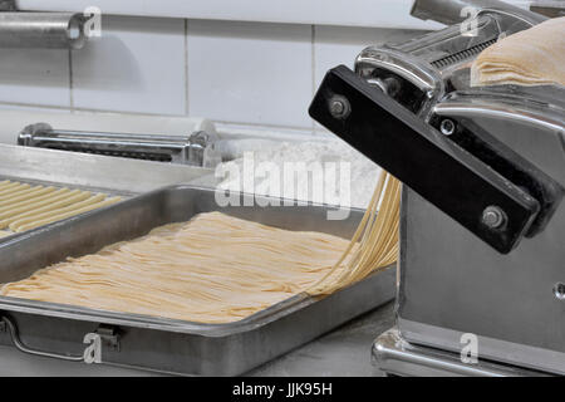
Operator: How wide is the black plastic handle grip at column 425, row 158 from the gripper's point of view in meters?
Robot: 0.037 meters or so.
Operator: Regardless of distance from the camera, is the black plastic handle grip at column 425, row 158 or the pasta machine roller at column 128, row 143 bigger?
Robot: That would be the pasta machine roller.
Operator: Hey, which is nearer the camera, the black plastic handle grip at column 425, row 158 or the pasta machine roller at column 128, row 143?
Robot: The black plastic handle grip is nearer.
